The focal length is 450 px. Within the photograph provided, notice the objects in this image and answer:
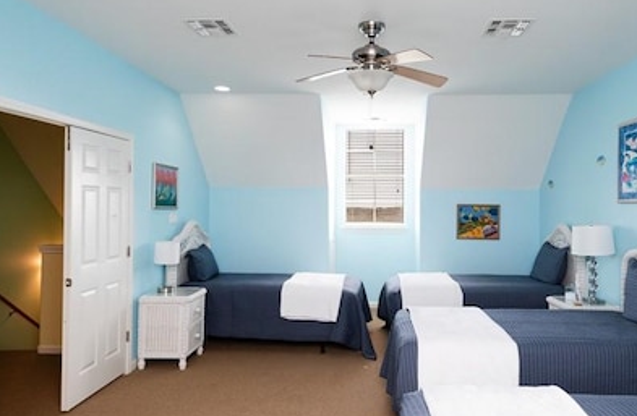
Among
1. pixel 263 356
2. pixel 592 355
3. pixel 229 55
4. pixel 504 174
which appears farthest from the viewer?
pixel 504 174

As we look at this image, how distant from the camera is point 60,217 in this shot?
482 cm

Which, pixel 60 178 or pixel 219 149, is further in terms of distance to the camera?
pixel 219 149

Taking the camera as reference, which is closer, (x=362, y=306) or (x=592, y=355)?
(x=592, y=355)

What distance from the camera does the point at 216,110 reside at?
17.1 ft

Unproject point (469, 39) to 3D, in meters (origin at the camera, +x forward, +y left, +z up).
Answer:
(3.15, -1.10, 1.22)

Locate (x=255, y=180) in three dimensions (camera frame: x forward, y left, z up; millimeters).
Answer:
(5960, 800, 361)

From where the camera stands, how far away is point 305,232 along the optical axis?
5.94m

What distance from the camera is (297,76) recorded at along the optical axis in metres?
4.23

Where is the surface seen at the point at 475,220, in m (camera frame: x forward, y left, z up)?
(5.70, -2.08, -0.17)

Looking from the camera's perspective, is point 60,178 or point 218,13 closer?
point 218,13

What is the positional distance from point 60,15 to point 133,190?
1464 millimetres

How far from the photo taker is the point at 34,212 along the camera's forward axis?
4790mm

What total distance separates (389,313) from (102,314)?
274cm

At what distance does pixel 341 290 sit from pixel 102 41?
297 centimetres

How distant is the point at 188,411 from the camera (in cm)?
327

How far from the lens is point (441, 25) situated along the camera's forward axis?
290 cm

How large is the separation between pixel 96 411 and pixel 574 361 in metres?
3.20

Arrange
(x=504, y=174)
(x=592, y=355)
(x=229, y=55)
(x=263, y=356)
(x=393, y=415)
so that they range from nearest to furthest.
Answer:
(x=592, y=355) → (x=393, y=415) → (x=229, y=55) → (x=263, y=356) → (x=504, y=174)

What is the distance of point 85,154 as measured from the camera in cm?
343

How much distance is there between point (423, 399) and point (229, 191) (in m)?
4.57

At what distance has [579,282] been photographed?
4.21m

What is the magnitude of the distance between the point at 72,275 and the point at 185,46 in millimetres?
1868
